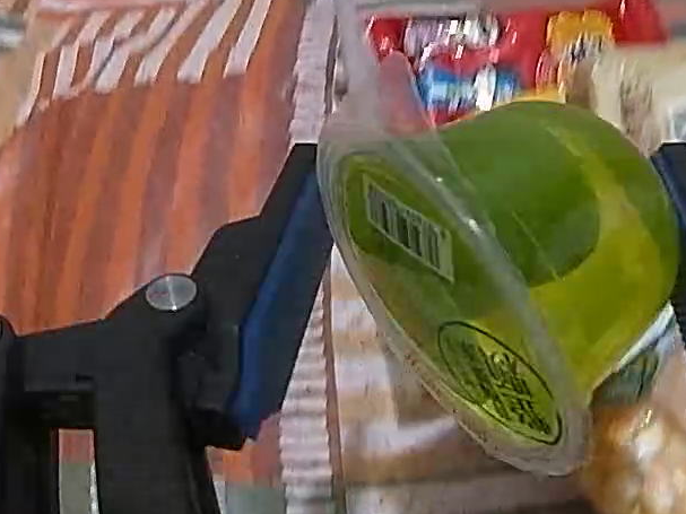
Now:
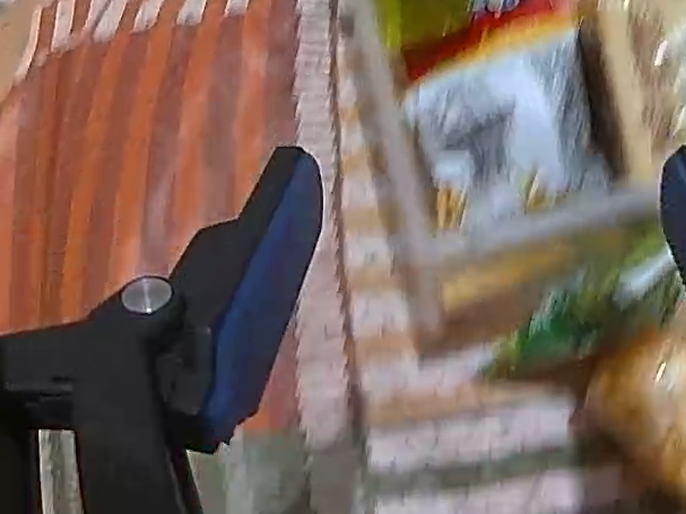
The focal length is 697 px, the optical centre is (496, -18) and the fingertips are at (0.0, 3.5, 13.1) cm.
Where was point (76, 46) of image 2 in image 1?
[77, 95]
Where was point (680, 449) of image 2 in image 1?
out of view
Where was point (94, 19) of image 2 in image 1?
[96, 69]
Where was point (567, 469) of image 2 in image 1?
out of view
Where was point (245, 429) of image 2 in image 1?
[228, 477]
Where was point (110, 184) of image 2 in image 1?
[105, 234]
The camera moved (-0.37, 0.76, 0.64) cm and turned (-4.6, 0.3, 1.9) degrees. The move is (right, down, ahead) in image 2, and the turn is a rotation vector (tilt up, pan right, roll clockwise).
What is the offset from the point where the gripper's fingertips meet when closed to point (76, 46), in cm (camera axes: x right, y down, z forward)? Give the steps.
Match in image 1: (77, 95)
Lens distortion: too large to triangulate
Depth: about 29.0 cm
Right of the camera: about -20.2 cm
Down from the camera: about 3.1 cm
From the fingertips = (right, down, depth) - fingertips = (-20.2, 3.1, 29.0) - (0.0, 3.5, 13.1) = (-20.2, -0.4, 15.9) cm
Between the fingers? no
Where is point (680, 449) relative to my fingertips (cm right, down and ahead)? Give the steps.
Match in image 1: out of view, so can't triangulate
Depth: about 14.4 cm
Right of the camera: about 4.7 cm
Down from the camera: about 11.9 cm
From the fingertips = (right, down, depth) - fingertips = (4.7, 11.9, 14.4) - (0.0, 3.5, 13.1) = (4.7, 8.4, 1.3) cm
Between the fingers? no
